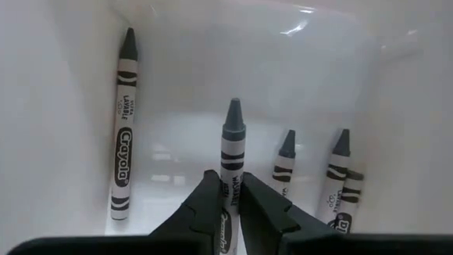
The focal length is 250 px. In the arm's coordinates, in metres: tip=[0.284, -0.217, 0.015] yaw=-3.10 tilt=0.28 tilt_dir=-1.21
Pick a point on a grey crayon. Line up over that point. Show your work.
Grey crayon: at (233, 132)
Where the gripper would land: (233, 173)
Offset right in the picture ≈ 0.000 m
Offset up in the picture ≈ 0.022 m
Picture right, in the arm's axes = (cos(yaw), sin(yaw)) = (cos(-3.10), sin(-3.10)) = (-0.999, -0.042)
Picture up, in the arm's axes = (-sin(yaw), cos(yaw)) = (0.042, -0.999)
Move = offset right * picture right + offset up * picture up = 0.000 * (-0.999, -0.042) + 0.022 * (0.042, -0.999) = (0.001, -0.022) m
New position = tip + move = (0.284, -0.217) + (0.001, -0.022) = (0.285, -0.239) m
Distance to move = sqrt(0.001^2 + (-0.022)^2) = 0.022 m
Already lined up (within 0.02 m)? 0.022 >= 0.02, so no
